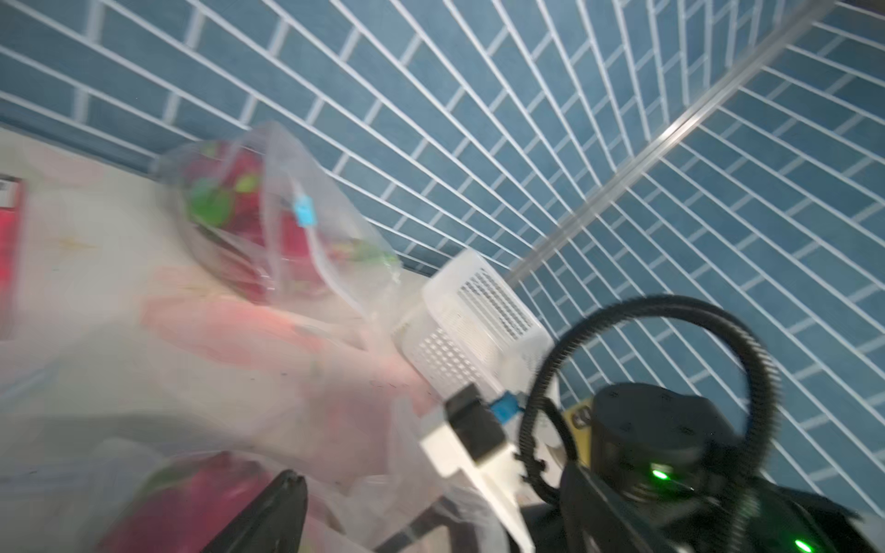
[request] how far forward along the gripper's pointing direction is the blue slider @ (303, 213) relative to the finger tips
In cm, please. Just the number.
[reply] 20.5
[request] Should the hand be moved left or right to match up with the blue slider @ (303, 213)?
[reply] left
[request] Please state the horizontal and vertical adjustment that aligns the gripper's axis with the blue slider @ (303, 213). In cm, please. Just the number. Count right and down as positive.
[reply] (-11.2, -2.8)
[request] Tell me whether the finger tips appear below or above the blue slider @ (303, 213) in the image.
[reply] below
